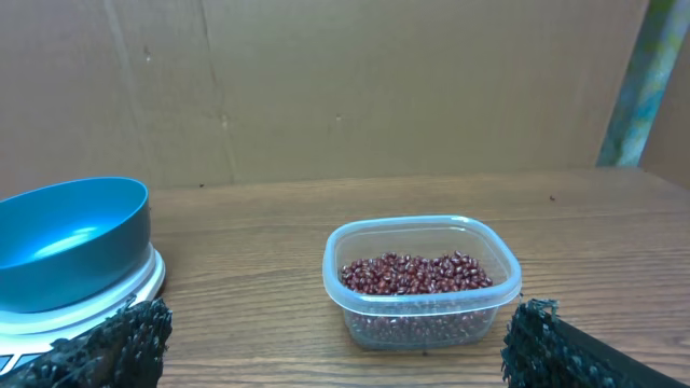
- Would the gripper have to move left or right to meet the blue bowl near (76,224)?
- left
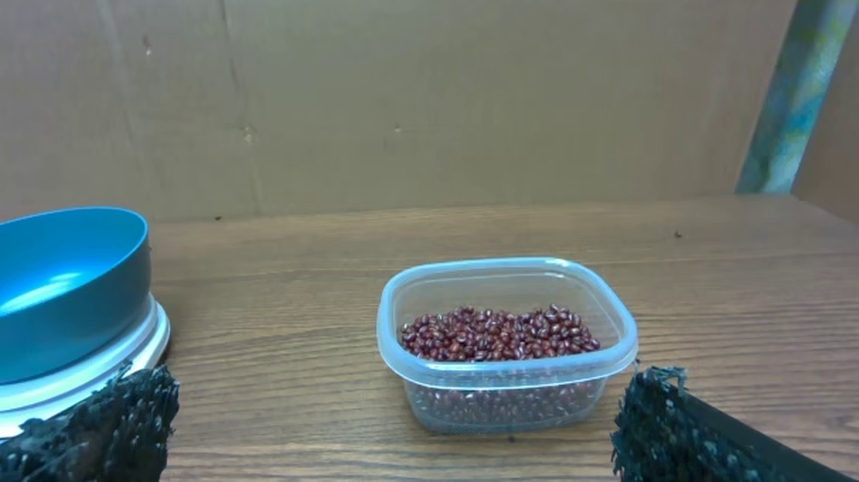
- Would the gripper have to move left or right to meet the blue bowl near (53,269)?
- left
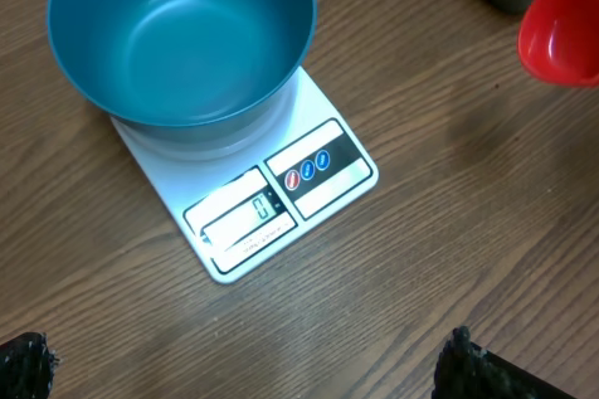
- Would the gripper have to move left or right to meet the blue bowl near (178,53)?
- left
